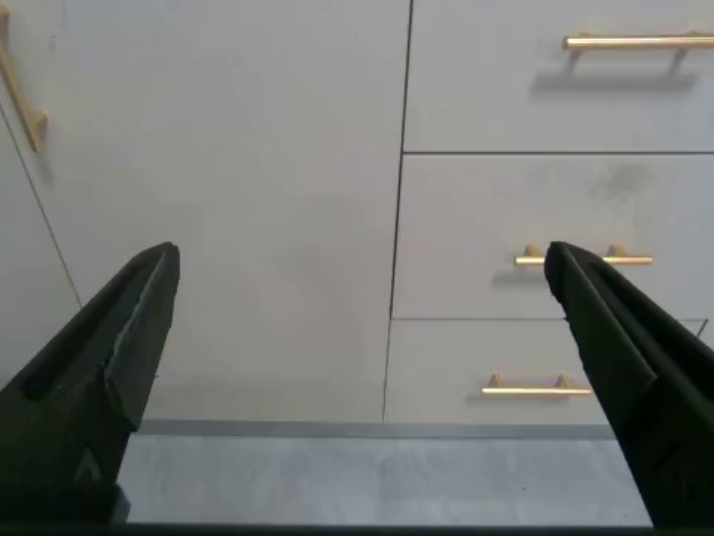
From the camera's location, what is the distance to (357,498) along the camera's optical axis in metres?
0.77

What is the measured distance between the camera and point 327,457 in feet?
2.67

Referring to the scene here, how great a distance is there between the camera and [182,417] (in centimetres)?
84.9

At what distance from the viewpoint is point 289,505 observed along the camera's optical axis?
2.455 ft

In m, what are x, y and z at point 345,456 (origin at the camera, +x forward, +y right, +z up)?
(0.819, -0.019, -0.317)

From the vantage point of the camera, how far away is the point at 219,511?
733 mm

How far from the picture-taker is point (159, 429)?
83.9cm

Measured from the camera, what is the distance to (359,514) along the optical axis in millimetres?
744

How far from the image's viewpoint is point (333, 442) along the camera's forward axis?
2.750 feet

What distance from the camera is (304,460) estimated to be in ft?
2.66
